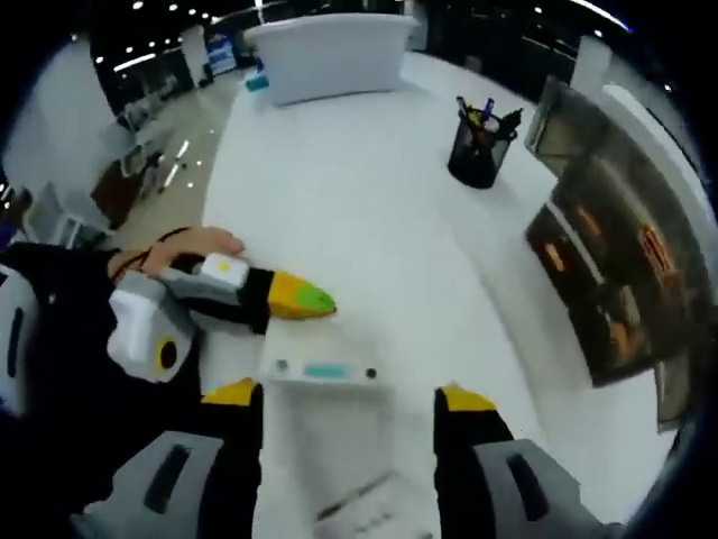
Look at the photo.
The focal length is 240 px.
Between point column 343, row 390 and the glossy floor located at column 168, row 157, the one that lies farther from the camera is the glossy floor located at column 168, row 157.
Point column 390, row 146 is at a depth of 35.4 cm.
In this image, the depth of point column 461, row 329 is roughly 20.5 cm.
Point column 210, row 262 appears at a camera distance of 14.2 cm.
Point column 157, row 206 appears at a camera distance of 155.5 cm.
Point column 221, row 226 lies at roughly 28.1 cm from the camera.
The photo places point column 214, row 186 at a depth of 32.6 cm.
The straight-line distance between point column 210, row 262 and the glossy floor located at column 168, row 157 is 313.2 cm.
